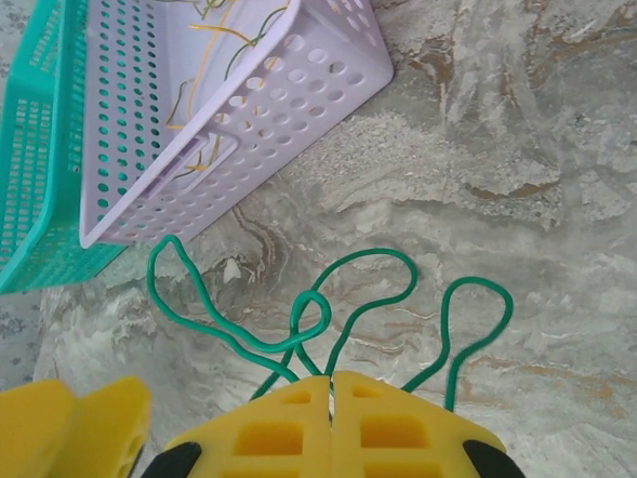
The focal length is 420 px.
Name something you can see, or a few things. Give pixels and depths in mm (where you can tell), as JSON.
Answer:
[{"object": "thin green cable", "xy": [301, 356]}, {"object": "marbled grey tabletop", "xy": [541, 137], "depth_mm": 174}]

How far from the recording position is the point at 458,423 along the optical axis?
68mm

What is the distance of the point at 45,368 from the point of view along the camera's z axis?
1.983 feet

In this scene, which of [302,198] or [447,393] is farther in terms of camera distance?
[302,198]

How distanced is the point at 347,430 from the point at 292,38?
0.165m

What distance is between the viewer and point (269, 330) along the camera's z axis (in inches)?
10.88

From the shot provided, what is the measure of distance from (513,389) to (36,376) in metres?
0.694

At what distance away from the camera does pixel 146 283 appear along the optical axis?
0.414 metres

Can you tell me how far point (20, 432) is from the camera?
121 millimetres

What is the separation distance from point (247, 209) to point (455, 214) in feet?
0.549

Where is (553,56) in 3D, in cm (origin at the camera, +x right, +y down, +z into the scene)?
(10.0, -7.7, 17.5)

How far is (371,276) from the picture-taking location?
22.5 cm

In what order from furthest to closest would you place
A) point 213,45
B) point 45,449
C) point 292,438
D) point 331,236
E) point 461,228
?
point 213,45 > point 331,236 > point 461,228 > point 45,449 > point 292,438

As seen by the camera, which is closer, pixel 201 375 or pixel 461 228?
pixel 461 228

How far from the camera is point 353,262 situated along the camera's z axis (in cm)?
23.6

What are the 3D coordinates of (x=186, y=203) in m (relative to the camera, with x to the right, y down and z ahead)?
(-0.093, -0.025, 0.298)

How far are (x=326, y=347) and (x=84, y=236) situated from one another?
203 millimetres

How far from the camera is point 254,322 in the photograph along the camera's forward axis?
289 mm
